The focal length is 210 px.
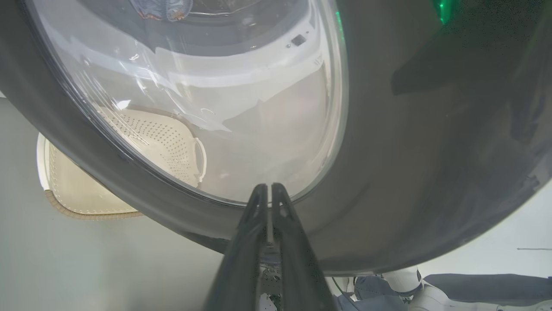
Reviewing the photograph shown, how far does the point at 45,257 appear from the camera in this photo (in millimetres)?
388

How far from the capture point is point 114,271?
1.515ft

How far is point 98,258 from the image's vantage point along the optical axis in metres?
0.448

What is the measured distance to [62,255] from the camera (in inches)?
16.08

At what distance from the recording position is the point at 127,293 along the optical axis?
0.463 m

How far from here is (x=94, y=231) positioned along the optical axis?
460 mm

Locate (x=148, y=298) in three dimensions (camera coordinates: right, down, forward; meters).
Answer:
(-0.306, 0.316, 0.484)

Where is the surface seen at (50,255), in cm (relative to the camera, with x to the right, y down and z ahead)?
(-45.6, 18.2, 39.5)

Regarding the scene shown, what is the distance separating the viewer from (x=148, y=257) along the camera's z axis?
1.705 ft

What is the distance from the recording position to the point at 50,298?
373mm

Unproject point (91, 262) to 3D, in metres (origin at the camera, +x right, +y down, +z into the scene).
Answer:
(-0.405, 0.211, 0.438)

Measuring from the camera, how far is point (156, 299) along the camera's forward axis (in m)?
0.495
